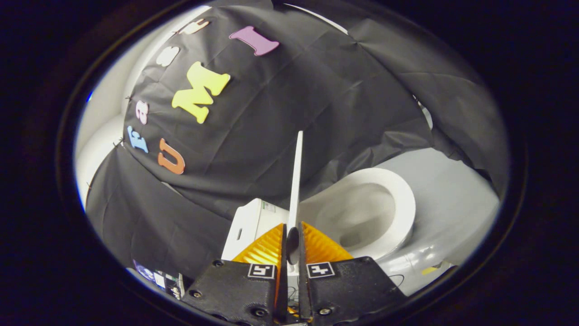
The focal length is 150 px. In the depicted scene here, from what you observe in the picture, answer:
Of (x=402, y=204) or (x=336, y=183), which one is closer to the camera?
(x=402, y=204)

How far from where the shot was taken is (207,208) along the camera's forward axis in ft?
3.900

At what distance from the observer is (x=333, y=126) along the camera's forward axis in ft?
3.059

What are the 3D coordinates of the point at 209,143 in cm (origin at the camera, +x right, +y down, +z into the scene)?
(-60.5, -18.4, 91.0)

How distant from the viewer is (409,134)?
0.695 metres

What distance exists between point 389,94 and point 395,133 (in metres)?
0.312

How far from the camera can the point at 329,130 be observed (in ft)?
3.122

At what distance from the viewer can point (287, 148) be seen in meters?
1.004

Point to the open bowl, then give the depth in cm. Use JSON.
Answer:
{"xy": [357, 217], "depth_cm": 54.1}

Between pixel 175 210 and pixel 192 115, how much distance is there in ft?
3.261

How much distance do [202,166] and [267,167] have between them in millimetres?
545

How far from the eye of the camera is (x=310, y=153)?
1.044 meters

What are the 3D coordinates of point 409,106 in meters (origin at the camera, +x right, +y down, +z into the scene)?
(0.674, -0.396, 0.566)

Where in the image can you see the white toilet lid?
[297,181]

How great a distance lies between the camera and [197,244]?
0.905 metres

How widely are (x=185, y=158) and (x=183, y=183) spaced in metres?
0.312

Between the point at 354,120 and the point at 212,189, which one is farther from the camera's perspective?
the point at 212,189

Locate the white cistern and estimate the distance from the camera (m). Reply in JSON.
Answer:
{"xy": [251, 224], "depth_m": 0.480}

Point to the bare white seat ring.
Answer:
[402, 199]

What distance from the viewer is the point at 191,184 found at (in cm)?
107.9

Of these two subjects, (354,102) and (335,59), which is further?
(354,102)
